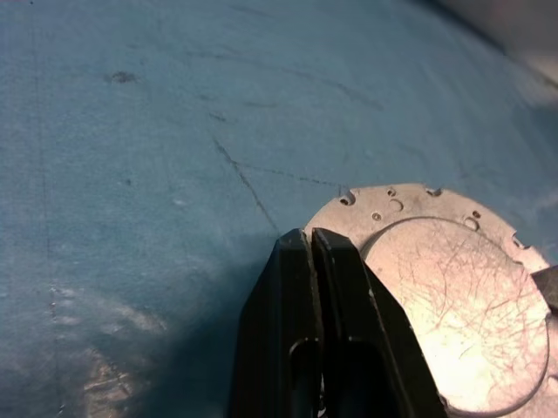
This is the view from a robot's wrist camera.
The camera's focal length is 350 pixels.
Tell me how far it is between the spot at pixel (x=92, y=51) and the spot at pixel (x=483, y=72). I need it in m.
~0.499 meters
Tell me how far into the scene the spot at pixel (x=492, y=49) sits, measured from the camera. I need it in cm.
Looks like 55.9 centimeters.
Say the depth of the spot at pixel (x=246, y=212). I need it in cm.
Depth: 14.8 centimeters.
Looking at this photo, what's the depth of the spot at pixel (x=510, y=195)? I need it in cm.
Depth: 30.9 centimeters.
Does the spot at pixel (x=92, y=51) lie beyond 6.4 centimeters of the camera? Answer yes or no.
Yes
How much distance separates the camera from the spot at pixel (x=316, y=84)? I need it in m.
It's roughly 0.233 meters from the lens.
